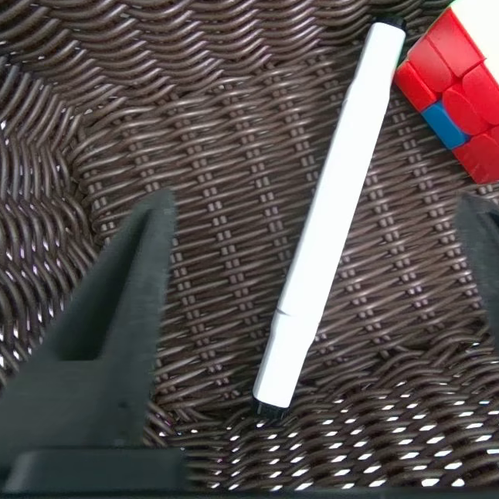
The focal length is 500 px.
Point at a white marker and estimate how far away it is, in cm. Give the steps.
Pixel: (366, 100)
Edge pixels: (309, 210), (351, 223)
Span in the image = sqrt((351 - 309)**2 + (223 - 210)**2) = 44 px
True span ~ 1.6 cm
Distance from the camera = focal length * true span / span in the image = 500 * 1.6 / 44 = 18.2 cm
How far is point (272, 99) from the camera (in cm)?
20.4
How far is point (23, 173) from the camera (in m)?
0.17
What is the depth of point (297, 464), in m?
0.16
